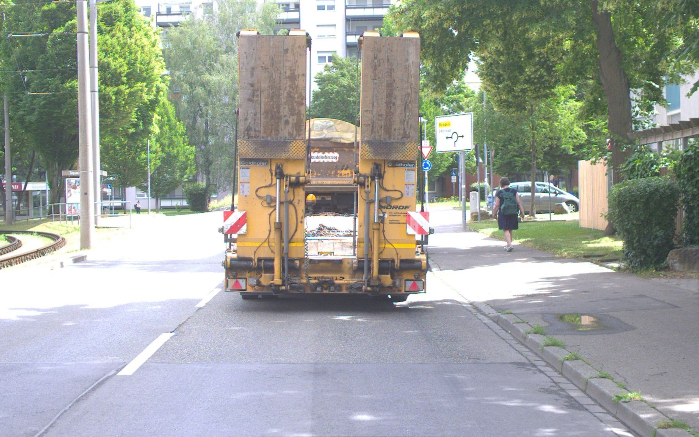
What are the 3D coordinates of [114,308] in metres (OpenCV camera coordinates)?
(-3.05, 1.22, 16.32)

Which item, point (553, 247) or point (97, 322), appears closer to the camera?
point (97, 322)

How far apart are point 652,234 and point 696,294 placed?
3.47 metres

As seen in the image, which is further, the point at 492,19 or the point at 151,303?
the point at 492,19

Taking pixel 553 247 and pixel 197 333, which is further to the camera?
pixel 553 247

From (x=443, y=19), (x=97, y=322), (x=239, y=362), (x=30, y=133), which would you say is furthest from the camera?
(x=30, y=133)

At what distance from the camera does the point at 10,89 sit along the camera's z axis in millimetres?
70127

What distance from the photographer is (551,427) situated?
827 centimetres

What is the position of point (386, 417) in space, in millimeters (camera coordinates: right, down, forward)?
(271, 1389, 8585)

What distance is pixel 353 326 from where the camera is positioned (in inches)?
571

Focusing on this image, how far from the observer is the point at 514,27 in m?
28.9

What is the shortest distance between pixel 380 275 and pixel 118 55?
4910 centimetres

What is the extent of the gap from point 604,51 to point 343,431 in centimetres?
2407

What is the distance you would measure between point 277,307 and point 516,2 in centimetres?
1305

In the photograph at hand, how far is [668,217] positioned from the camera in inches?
779

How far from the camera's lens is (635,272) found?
2047 cm

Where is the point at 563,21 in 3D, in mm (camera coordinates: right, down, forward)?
(4520, -3999, 26053)

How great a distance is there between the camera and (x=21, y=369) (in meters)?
10.8

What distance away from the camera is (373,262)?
49.8 ft

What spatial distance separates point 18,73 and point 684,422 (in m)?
65.2

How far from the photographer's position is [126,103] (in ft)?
204

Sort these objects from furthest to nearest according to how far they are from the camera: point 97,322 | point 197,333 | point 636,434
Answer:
point 97,322, point 197,333, point 636,434

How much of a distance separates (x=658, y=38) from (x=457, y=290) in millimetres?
13698
